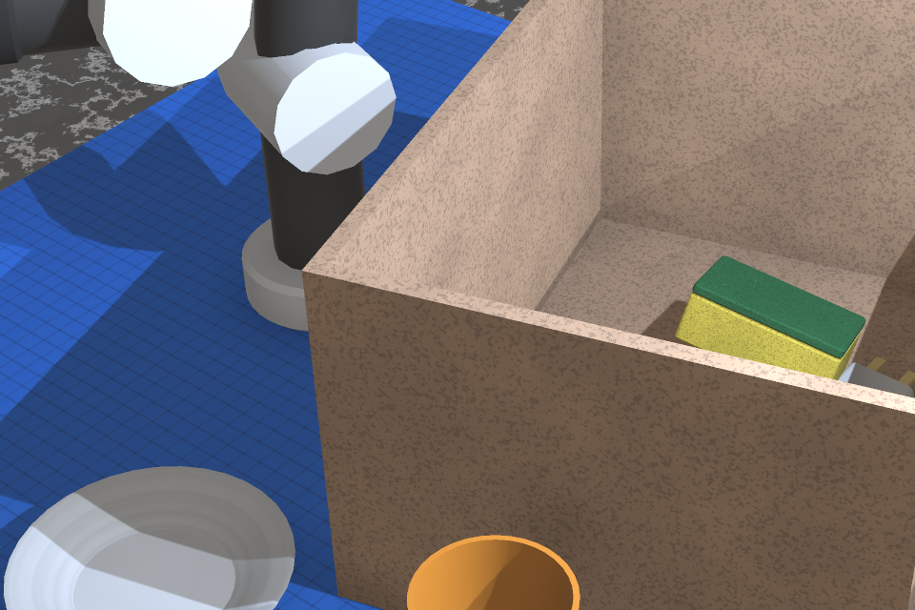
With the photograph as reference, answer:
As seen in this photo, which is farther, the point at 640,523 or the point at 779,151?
the point at 779,151

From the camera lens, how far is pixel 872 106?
112.4cm

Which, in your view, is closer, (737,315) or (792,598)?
(792,598)

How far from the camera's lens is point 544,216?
114.5 cm

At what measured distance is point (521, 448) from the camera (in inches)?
33.91

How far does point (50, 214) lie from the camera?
1298 mm

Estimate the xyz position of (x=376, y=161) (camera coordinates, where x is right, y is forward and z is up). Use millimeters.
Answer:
(-60, 1338, 107)

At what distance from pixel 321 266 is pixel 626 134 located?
0.410 m

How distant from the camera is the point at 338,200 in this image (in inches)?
44.94

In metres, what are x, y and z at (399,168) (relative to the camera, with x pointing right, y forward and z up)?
(-0.030, 0.922, 0.070)

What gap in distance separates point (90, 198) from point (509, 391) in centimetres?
56.6

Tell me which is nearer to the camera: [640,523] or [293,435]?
[640,523]

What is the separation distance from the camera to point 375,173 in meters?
1.325

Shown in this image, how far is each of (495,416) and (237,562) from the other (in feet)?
0.724

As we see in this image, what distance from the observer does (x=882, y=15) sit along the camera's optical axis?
1086mm

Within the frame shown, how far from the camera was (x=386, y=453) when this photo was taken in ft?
2.962

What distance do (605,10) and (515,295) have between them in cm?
19.8
